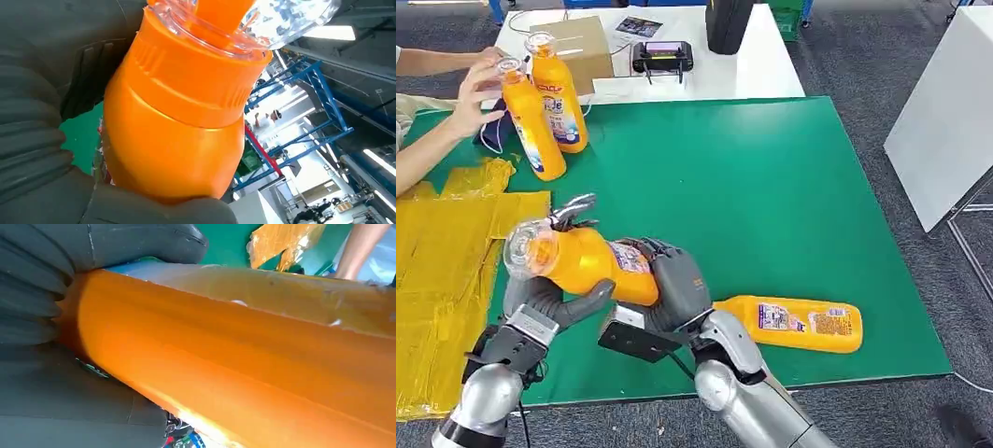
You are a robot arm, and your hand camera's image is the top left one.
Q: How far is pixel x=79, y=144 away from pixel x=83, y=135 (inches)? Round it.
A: 1 in
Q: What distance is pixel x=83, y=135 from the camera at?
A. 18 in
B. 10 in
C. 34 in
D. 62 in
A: A.
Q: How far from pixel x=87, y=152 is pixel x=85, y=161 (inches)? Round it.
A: 1 in
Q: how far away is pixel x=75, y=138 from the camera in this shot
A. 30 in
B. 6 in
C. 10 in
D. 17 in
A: D.
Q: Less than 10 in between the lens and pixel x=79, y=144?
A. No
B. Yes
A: A.
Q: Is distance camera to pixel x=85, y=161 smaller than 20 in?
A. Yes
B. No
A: A.
